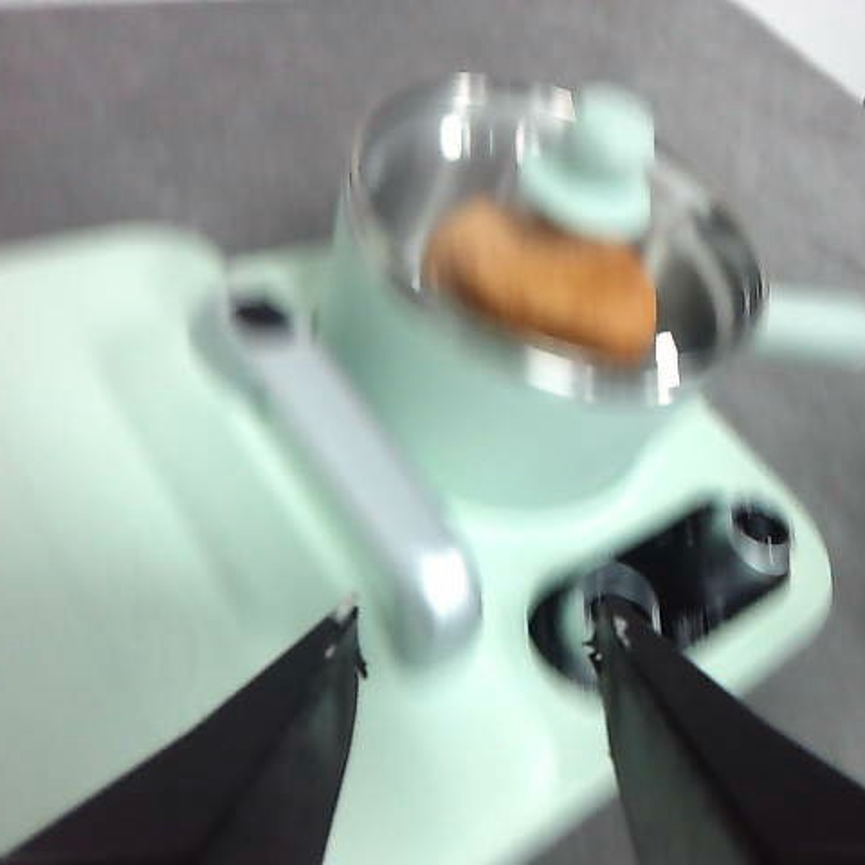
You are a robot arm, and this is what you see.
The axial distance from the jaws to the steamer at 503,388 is 13 cm.
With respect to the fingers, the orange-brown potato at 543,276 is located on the right.
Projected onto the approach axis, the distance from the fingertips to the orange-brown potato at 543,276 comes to 18 cm.
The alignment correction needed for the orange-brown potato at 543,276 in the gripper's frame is 2 cm right and 2 cm up.
